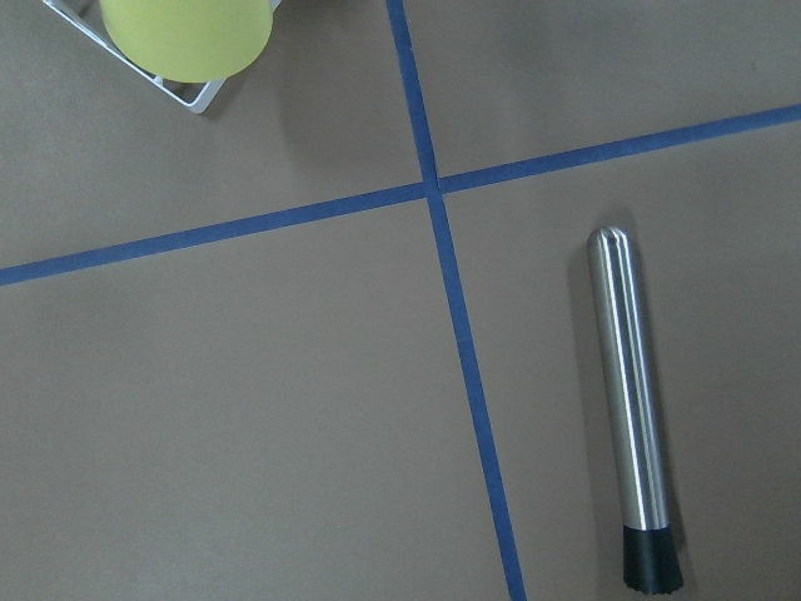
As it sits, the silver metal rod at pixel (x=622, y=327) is 0.02m tall.
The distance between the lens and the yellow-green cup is 0.25m.
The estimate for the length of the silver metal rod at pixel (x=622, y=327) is 0.18m.
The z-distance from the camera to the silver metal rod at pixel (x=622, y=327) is 0.34m.
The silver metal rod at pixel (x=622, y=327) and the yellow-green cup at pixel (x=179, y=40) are 0.27m apart.
